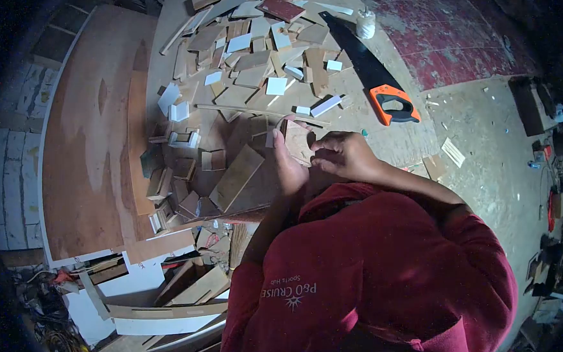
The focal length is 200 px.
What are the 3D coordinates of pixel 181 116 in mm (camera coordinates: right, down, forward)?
(-410, -242, 711)

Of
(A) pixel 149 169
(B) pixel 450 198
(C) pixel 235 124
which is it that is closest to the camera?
(B) pixel 450 198

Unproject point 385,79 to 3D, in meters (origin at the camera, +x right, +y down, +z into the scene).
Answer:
(0.328, -0.314, 0.515)

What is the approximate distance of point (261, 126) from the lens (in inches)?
24.39

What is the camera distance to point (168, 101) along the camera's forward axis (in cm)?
72.1

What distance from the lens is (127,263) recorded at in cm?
89.2

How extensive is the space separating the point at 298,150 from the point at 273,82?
14.26 inches

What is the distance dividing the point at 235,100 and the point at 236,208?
14.45 inches

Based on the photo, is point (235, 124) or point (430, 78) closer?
point (235, 124)

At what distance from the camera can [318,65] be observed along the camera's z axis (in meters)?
0.566

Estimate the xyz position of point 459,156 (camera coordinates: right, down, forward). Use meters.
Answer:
(1.265, -0.150, 0.978)

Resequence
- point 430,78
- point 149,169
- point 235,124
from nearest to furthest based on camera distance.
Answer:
point 235,124
point 149,169
point 430,78

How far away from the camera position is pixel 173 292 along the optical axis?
1.110m

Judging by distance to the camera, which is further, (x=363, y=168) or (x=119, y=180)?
(x=119, y=180)

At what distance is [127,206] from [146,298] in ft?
2.106

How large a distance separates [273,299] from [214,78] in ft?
2.475

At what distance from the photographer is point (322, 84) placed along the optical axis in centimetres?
56.6

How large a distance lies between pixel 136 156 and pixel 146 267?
0.773 metres

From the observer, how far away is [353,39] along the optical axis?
53.8 cm

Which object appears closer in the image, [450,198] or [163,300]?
[450,198]

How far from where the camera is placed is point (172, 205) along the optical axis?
0.725m

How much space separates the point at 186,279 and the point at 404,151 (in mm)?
1641

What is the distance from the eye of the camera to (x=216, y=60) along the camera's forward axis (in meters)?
0.681
